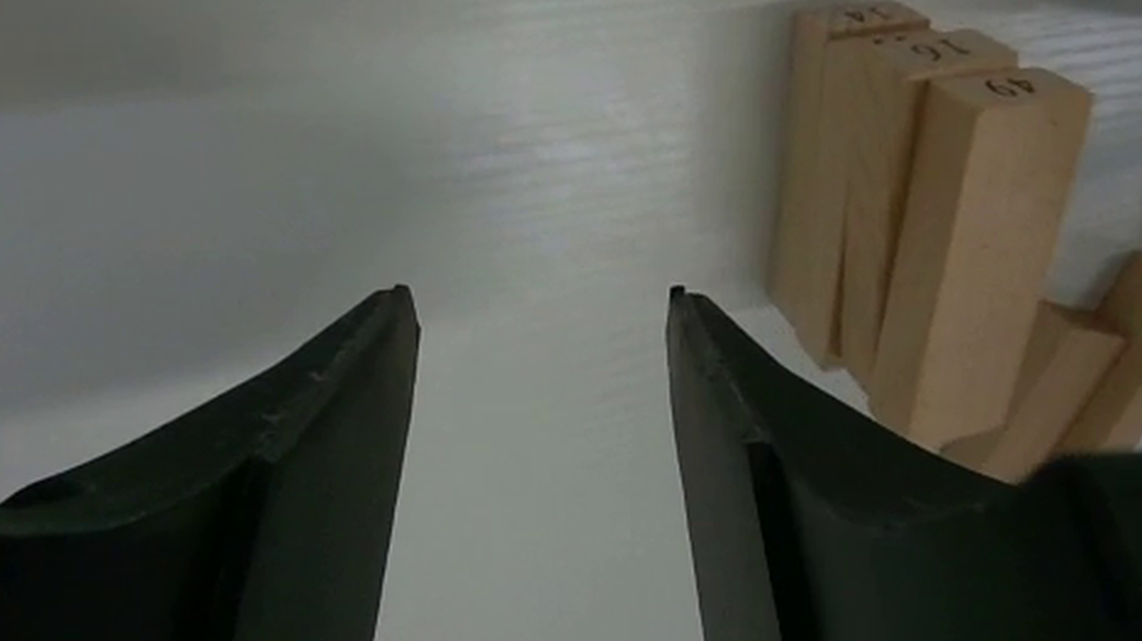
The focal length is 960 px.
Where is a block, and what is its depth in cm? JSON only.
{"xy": [999, 140], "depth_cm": 16.1}
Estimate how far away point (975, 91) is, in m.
0.16
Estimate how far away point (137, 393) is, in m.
0.20
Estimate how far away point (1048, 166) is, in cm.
16.7
